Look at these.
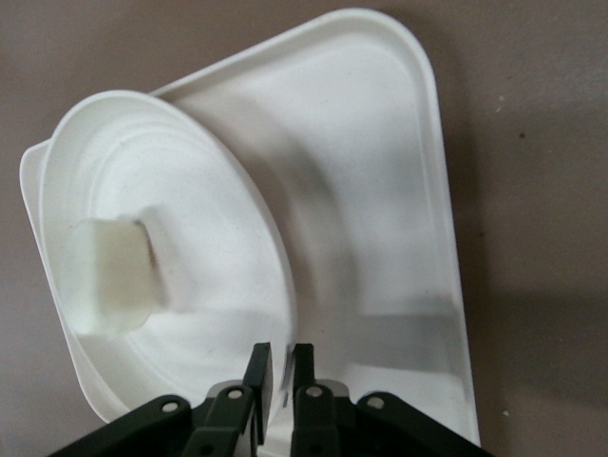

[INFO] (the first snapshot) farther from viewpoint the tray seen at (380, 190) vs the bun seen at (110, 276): bun
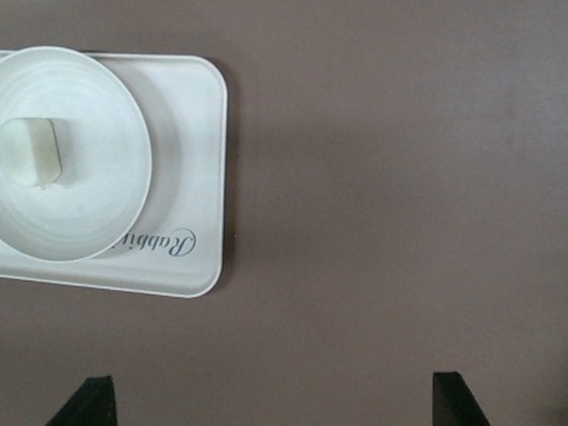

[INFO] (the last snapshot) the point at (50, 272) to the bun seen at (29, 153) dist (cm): 12.1
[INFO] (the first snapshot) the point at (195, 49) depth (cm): 18.1
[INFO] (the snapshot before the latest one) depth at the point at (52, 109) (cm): 25.8
